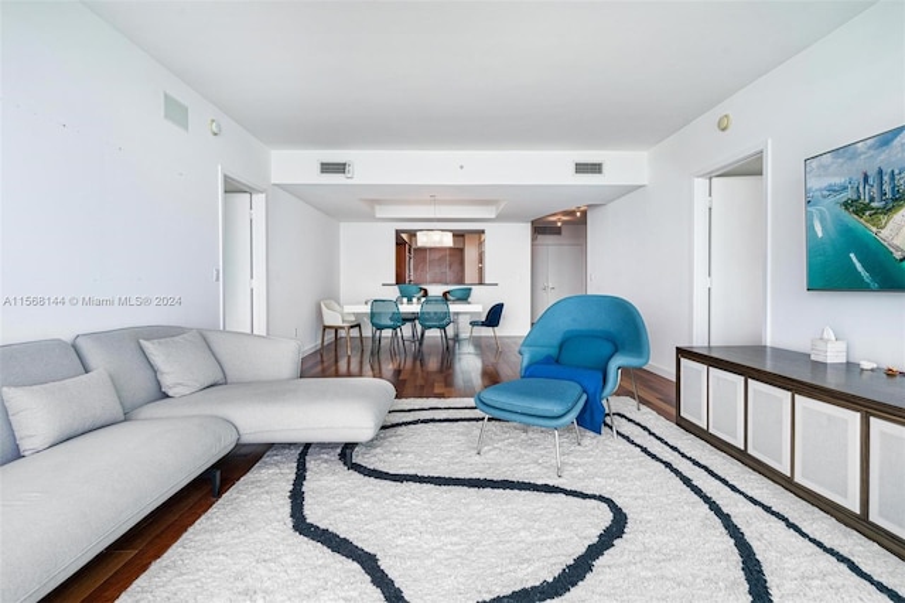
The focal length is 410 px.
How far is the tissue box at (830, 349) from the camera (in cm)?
232.8
